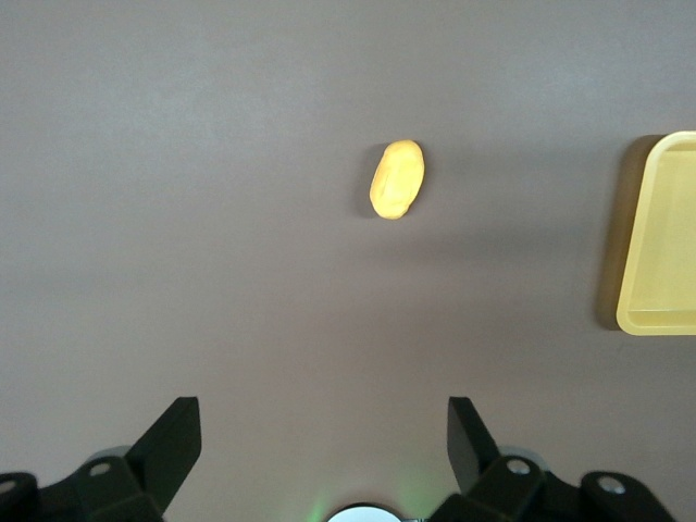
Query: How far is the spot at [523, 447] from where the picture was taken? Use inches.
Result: 25
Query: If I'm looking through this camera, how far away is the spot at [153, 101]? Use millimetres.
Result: 505
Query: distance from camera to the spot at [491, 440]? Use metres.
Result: 0.12
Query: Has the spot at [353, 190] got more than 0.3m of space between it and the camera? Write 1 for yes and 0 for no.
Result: 1
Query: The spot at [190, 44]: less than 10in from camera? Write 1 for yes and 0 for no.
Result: 0
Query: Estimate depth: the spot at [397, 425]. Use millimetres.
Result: 636
